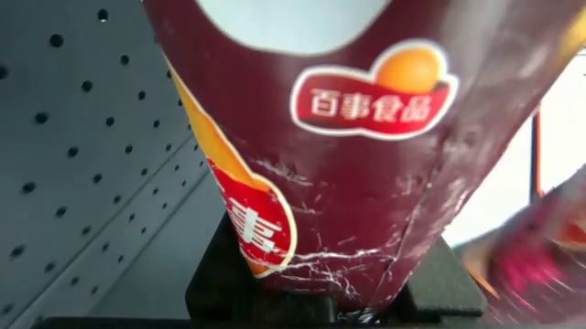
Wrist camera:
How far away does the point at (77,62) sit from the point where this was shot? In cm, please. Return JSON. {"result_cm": 13.4}
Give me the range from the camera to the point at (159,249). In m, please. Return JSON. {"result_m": 0.238}
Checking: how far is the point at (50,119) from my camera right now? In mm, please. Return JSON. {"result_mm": 134}
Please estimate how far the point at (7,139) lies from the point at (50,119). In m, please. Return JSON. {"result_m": 0.018}
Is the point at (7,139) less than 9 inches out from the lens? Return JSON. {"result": true}
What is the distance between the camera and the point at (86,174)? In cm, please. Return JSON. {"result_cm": 16.3}
